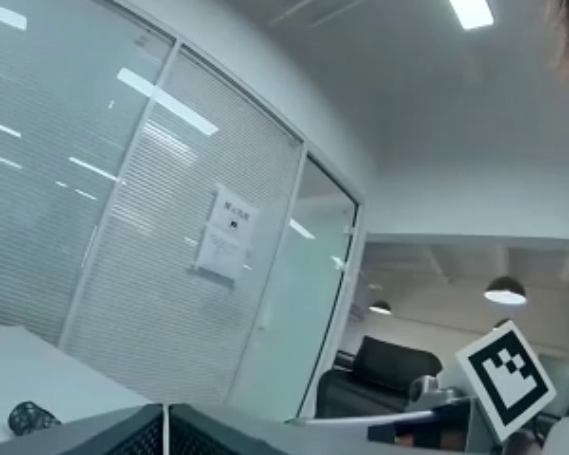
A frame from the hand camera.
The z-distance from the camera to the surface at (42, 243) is 33 in.
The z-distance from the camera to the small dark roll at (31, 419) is 10 in.
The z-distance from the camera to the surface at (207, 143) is 58 in.
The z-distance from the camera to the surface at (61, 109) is 35 in.
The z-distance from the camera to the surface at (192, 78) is 56 in.
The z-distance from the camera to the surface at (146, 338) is 46 in.
